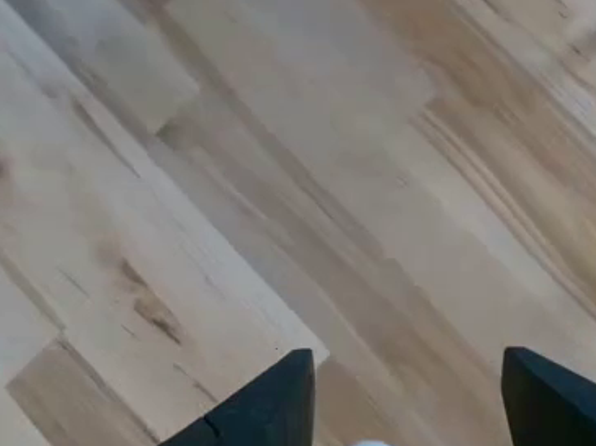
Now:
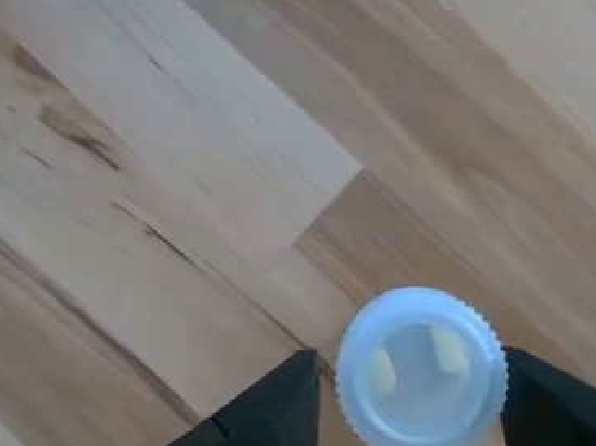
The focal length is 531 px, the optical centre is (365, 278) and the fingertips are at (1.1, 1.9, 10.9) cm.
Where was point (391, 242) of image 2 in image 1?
[353, 410]
